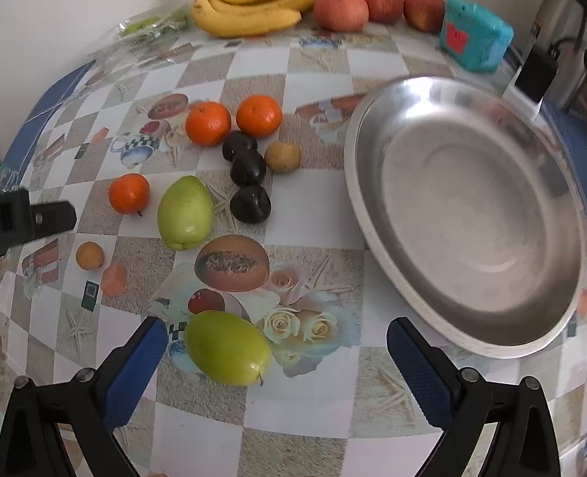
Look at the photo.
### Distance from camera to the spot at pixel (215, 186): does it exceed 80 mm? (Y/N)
Y

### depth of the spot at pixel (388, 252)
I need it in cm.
Close to 13.4 cm.

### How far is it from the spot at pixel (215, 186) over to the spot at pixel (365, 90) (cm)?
Roughly 16.7 cm.

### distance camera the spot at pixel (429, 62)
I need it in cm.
Looks like 23.4 cm.

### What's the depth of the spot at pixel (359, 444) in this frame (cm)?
Approximately 12.2 cm.

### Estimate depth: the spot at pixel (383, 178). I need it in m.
Estimated at 0.180 m.

